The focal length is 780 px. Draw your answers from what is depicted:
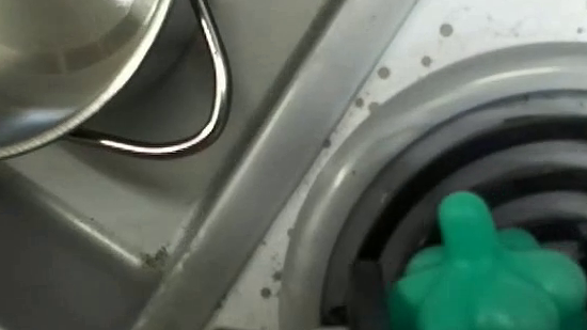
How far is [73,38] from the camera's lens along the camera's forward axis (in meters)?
0.258

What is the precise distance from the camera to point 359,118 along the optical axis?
19.0cm

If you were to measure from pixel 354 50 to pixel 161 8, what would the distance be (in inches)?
1.95

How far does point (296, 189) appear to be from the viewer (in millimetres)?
195

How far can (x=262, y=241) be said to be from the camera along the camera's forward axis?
0.644 feet

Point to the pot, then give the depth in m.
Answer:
(35, 51), 0.259 m

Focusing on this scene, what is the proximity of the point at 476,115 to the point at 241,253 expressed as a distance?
6.7 cm

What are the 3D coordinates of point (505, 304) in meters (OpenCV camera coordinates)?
(0.038, 0.025, 0.137)

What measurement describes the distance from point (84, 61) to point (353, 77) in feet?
0.358

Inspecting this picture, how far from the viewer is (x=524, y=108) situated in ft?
0.580

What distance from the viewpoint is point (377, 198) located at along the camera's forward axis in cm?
18.0

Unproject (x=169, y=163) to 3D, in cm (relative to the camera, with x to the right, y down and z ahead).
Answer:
(-3.9, 0.0, 25.2)

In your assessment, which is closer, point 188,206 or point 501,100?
point 501,100

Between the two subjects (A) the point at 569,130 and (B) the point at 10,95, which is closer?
(A) the point at 569,130

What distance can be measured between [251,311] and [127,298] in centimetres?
5.3

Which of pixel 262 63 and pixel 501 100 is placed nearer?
pixel 501 100

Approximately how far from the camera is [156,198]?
25.5 cm

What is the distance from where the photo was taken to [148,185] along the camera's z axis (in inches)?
10.02
